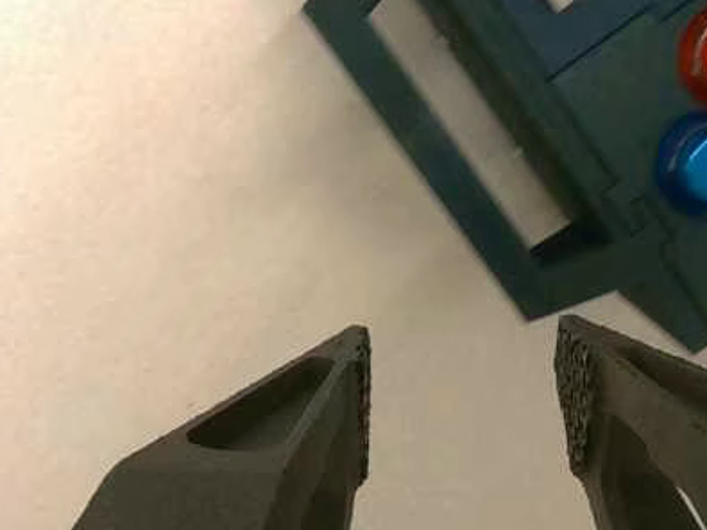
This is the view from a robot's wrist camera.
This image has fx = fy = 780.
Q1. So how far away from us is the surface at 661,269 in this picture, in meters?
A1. The surface at 661,269 sits about 0.232 m away.

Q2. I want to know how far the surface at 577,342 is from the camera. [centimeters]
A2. I'd say 12.7 cm.

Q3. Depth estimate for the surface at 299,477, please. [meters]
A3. It's about 0.086 m away.

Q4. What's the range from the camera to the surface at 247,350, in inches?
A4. I'd say 13.1 in.

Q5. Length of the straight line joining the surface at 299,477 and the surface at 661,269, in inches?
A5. I get 7.0 in.

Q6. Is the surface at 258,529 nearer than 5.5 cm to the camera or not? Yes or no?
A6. no

